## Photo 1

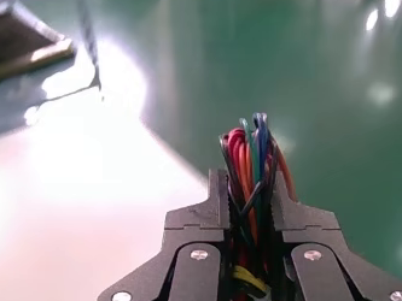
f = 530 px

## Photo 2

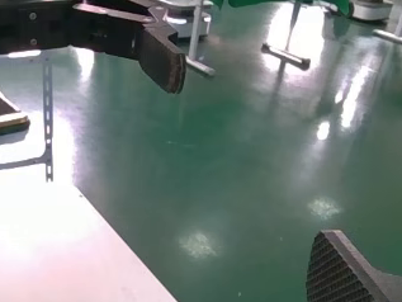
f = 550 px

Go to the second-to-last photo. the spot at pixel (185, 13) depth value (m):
3.11
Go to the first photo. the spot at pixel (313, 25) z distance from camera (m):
2.86
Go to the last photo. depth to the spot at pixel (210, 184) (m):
2.46
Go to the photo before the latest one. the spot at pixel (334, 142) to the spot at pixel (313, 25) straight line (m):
1.06
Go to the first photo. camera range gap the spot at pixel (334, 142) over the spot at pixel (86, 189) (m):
1.11
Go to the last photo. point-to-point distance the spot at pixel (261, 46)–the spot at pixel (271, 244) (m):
2.48
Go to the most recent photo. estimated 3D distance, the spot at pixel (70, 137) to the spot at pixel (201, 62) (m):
1.45
